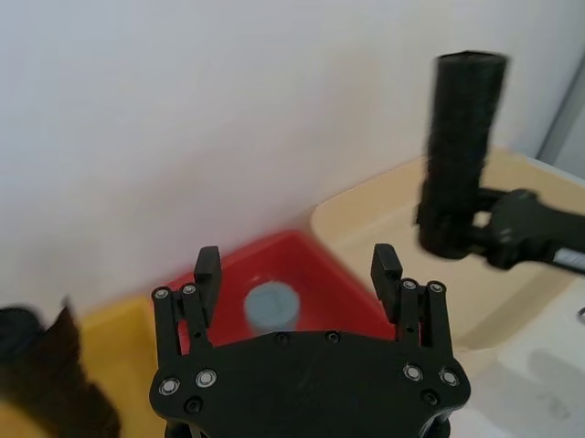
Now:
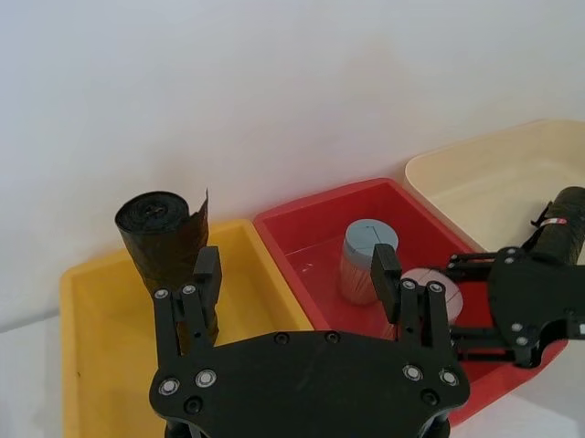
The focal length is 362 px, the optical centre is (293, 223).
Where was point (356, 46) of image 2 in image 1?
[231, 112]
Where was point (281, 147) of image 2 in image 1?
[171, 219]
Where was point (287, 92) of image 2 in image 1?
[165, 166]
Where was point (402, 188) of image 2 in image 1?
[309, 238]
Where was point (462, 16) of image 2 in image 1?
[339, 70]
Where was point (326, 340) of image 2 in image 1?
on the gripper
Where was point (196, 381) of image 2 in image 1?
on the gripper
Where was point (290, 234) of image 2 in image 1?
hidden
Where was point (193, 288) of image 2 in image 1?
on the gripper
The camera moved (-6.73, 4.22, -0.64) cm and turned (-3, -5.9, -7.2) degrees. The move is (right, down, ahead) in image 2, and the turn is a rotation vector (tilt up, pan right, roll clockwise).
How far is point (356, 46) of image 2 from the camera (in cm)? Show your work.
Same point in image 1: (231, 112)
Lens distortion: small
Without the rotation = (231, 112) rotated by (3, 5.9, 7.2) degrees = (284, 88)
Parallax in x = 284 − 356 = -72 px
Pixels from centre = 284 − 293 = -9 px
Depth = (focal length × move right − pixels from centre × move ahead) / parallax = (362 × (-6.73) − (-9) × (-0.64)) / (-72) = (-2436.26 − 5.76) / (-72) = -2442.02 / (-72) = 33.9 cm
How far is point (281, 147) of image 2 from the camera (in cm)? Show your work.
Same point in image 1: (171, 219)
Lens distortion: small
Without the rotation = (171, 219) rotated by (3, 5.9, 7.2) degrees = (213, 188)
Parallax in x = 213 − 281 = -68 px
Pixels from centre = 213 − 293 = -80 px
Depth = (focal length × move right − pixels from centre × move ahead) / parallax = (362 × (-6.73) − (-80) × (-0.64)) / (-68) = (-2436.26 − 51.2) / (-68) = -2487.46 / (-68) = 36.6 cm
